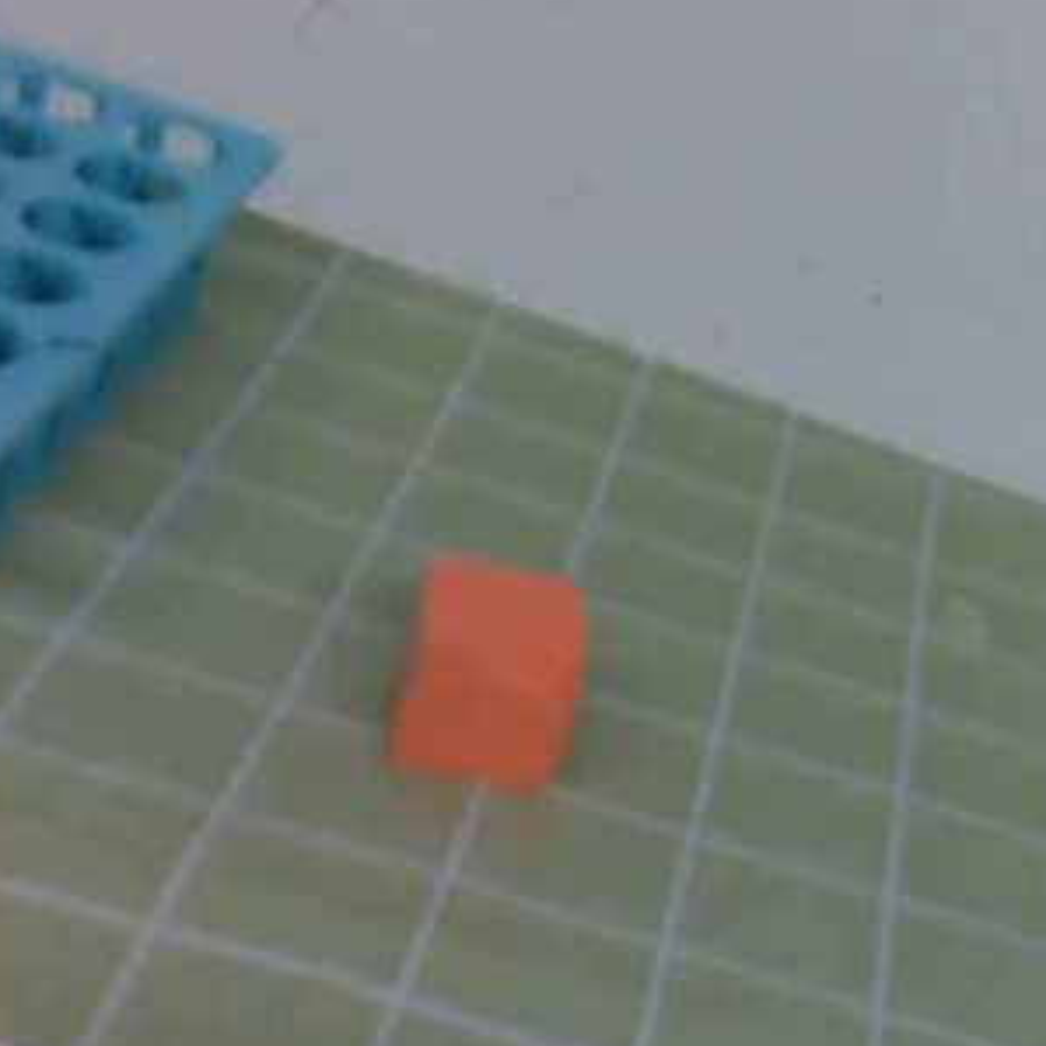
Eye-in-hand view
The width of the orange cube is 4 centimetres.
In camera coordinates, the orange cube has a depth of 47 centimetres.
